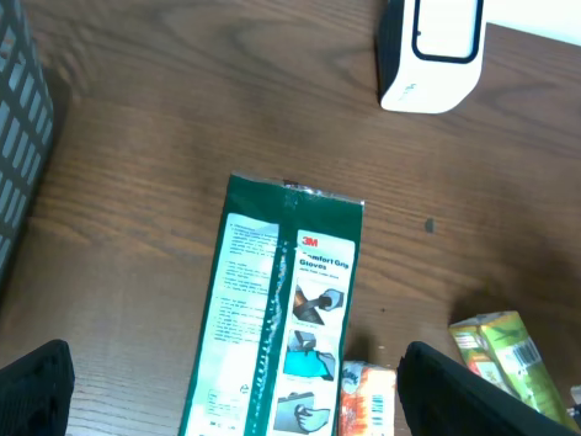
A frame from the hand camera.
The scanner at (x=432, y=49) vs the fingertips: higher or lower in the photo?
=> Higher
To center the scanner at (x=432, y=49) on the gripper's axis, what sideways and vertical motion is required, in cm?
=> Right: 19.5 cm and up: 5.3 cm
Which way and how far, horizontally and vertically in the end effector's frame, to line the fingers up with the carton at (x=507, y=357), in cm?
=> Right: 23.7 cm and down: 18.2 cm
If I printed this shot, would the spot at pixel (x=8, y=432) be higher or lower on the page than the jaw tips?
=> Lower
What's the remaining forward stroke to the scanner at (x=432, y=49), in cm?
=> ~35.1 cm
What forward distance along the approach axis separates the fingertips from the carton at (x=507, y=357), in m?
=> ~0.185 m
